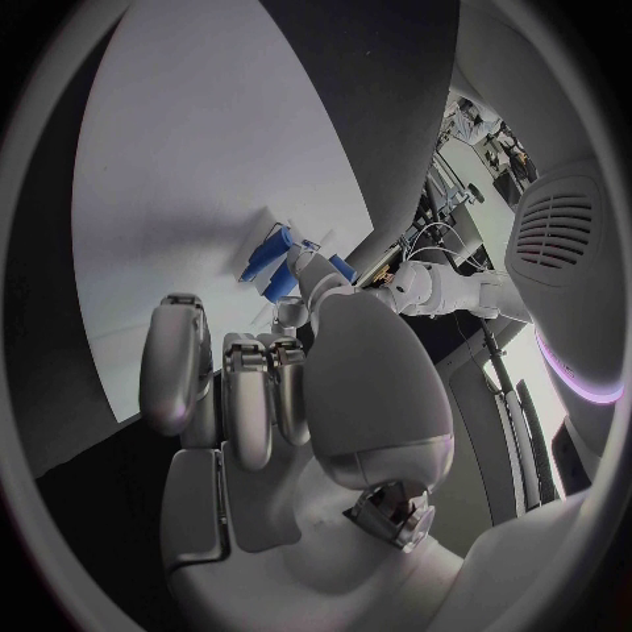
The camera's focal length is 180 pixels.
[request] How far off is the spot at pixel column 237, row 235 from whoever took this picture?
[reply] 11.6 cm
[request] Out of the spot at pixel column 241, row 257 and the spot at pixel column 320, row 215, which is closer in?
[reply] the spot at pixel column 241, row 257
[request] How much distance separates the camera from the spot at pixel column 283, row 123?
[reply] 7.2 cm
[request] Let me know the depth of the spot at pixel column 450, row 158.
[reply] 180.7 cm
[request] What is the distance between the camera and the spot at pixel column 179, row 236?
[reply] 8.0 cm
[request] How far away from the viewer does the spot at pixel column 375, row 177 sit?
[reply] 18.2 cm
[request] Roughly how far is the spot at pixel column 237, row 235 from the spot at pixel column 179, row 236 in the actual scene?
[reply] 4.3 cm
